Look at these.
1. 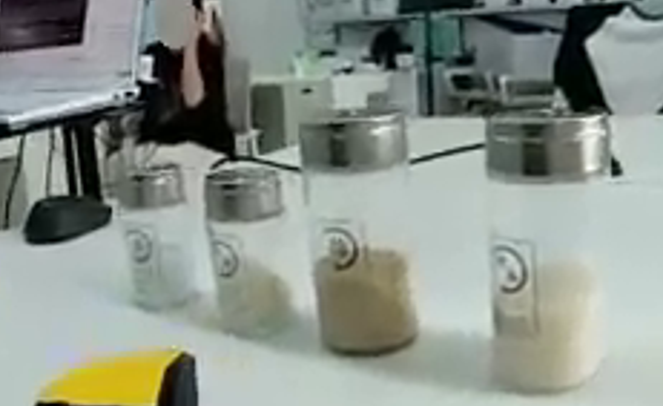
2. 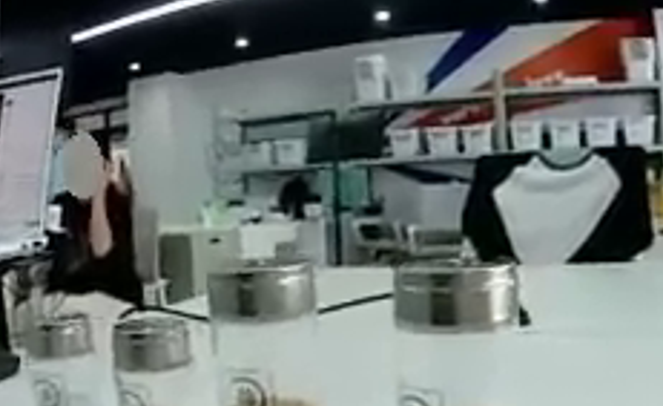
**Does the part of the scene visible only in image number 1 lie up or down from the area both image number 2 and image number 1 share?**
Down.

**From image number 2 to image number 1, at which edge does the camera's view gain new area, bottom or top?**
Bottom.

